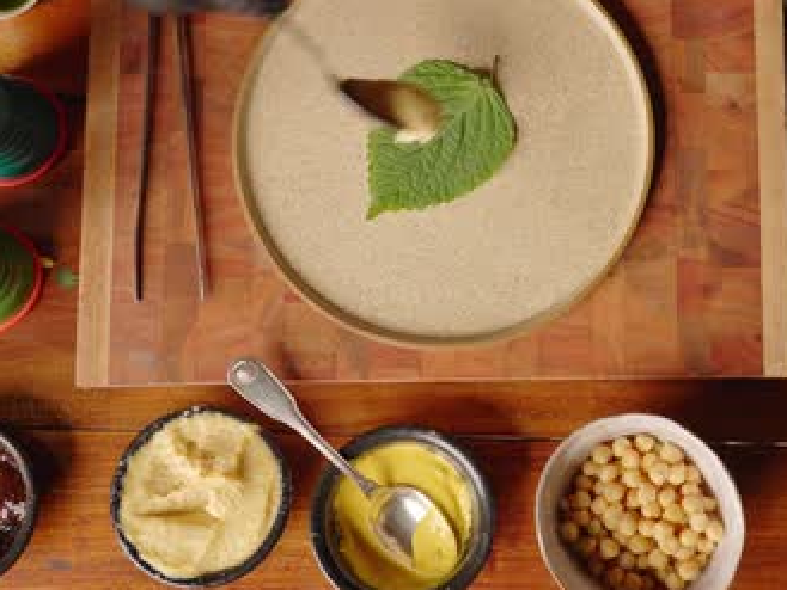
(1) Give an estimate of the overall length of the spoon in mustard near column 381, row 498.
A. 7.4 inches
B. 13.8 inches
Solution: A.
